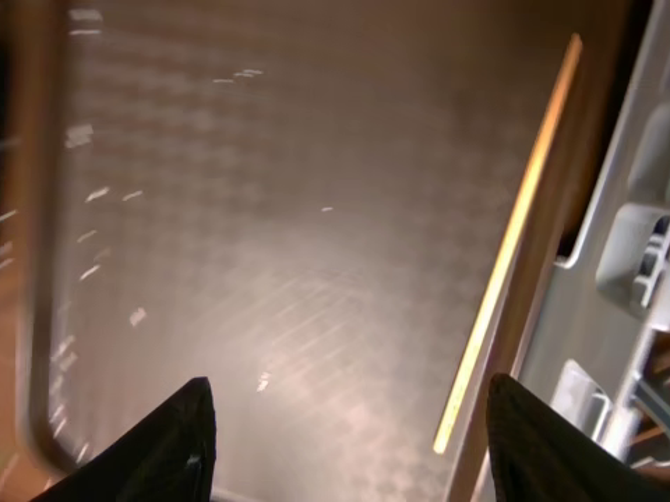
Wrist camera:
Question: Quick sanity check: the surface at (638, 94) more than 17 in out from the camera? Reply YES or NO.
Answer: NO

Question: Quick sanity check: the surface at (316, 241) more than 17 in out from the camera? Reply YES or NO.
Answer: NO

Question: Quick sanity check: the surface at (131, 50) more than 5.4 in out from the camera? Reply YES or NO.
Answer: YES

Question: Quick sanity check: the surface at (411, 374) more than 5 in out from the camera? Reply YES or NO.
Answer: YES

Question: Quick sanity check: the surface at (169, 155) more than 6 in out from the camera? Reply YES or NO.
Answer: YES

